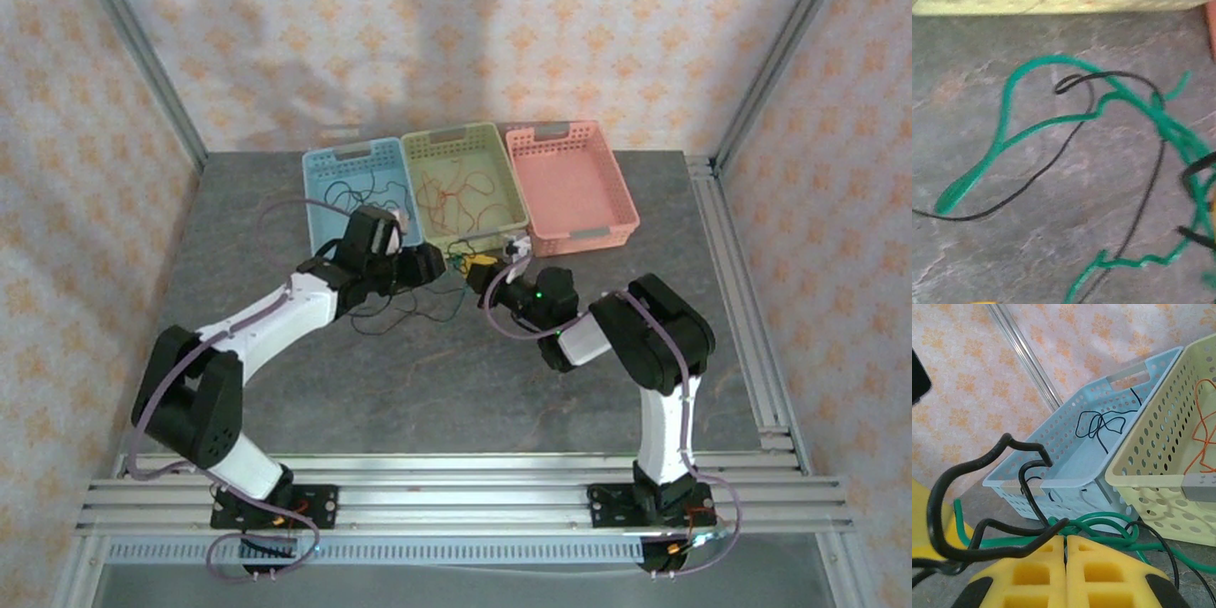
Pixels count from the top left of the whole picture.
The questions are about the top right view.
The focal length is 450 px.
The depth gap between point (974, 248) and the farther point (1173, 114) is 3 inches.
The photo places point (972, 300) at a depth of 9 inches.
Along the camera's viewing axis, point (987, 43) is 9 inches out.
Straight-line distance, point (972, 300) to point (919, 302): 1 inch.
